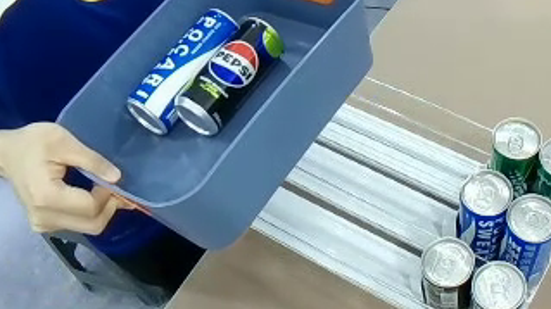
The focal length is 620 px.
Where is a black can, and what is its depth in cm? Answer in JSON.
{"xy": [235, 68], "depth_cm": 55.7}
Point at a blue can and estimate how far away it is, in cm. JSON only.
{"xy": [151, 102], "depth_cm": 55.7}
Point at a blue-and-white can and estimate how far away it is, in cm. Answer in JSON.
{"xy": [531, 218], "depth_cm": 57.6}
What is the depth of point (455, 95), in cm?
82.6
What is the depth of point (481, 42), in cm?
86.5
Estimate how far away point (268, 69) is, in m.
0.595
